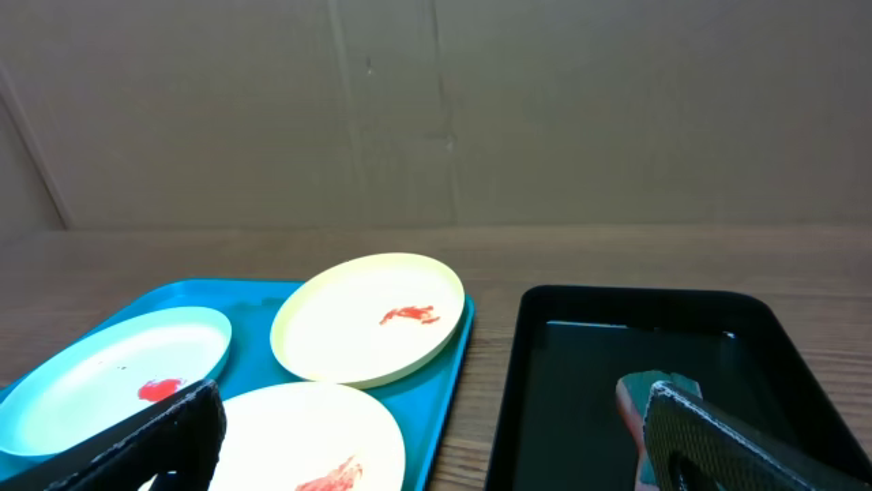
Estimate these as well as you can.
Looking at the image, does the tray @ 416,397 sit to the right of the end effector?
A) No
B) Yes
A

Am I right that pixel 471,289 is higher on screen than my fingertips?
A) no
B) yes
B

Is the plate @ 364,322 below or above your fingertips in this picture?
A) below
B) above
B

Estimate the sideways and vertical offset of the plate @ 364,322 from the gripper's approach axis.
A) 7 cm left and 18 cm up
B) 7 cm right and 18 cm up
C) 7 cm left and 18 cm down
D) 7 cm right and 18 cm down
C

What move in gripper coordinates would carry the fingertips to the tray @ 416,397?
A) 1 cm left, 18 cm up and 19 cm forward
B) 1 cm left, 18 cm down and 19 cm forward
B

